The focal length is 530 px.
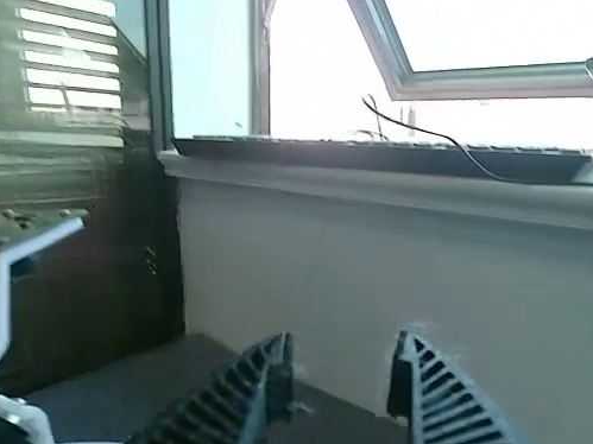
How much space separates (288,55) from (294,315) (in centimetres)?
53.0

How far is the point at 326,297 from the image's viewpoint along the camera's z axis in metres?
0.61

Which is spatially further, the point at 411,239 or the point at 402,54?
the point at 402,54

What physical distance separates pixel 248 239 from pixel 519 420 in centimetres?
38.2

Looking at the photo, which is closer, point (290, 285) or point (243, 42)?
point (290, 285)

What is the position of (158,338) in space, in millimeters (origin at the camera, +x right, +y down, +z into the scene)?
(-205, 175, 810)

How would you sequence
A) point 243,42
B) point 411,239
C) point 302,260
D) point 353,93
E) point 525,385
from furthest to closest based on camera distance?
point 353,93, point 243,42, point 302,260, point 411,239, point 525,385

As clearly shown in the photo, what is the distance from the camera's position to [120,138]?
31.00 inches

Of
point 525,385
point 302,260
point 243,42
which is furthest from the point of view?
point 243,42

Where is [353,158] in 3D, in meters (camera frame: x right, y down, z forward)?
(0.057, -0.063, 0.534)

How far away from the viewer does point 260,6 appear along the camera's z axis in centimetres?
92.1

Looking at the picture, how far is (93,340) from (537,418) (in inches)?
22.47

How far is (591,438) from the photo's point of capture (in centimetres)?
41.6

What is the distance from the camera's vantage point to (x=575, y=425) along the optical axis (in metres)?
0.42

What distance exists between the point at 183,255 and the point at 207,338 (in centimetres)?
13.1

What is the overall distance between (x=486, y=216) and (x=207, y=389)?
40.4 cm

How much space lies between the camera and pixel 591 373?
41.0 cm

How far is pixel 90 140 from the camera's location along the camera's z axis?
2.517ft

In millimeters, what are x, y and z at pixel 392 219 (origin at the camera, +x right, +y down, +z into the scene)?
(97, -3, 533)

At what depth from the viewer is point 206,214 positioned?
29.80 inches

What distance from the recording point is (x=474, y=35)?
992mm

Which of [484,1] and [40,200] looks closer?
[40,200]

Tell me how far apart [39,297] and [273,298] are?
0.30 metres
